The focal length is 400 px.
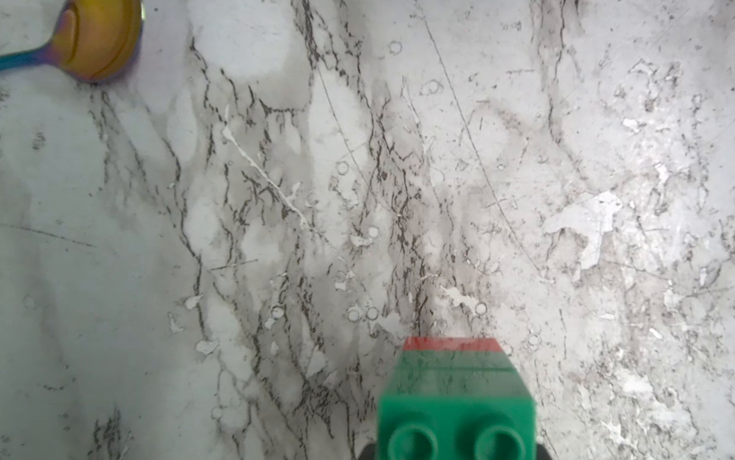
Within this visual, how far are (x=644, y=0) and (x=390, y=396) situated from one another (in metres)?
0.178

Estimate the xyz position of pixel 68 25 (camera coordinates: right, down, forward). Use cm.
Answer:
(-10.3, -6.8, 16.9)

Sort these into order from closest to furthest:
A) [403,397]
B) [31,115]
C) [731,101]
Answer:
1. [403,397]
2. [731,101]
3. [31,115]

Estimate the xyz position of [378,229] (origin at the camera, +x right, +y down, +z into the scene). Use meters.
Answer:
(0.006, 0.000, 0.165)

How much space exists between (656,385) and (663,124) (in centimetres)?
10.3

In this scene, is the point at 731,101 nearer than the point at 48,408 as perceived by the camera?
Yes

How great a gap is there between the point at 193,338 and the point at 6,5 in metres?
0.137

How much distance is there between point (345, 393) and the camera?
168mm

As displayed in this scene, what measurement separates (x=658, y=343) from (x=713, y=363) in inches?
1.01

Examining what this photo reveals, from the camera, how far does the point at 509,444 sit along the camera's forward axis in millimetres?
66

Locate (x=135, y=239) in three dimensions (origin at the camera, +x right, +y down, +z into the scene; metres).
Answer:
(-0.088, 0.004, 0.179)

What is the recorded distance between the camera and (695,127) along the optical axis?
0.146 meters

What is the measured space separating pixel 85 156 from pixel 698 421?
26.9cm

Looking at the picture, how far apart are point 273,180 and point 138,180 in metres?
0.051

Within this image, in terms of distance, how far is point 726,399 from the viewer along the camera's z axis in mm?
145

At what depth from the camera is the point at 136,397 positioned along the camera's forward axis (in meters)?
0.180

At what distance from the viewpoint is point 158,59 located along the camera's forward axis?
0.579 ft

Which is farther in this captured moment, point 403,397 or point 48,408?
point 48,408

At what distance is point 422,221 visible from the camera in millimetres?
163

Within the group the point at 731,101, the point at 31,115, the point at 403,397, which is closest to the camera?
the point at 403,397

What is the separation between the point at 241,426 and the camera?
0.174 m

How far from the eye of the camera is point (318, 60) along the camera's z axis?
0.551ft
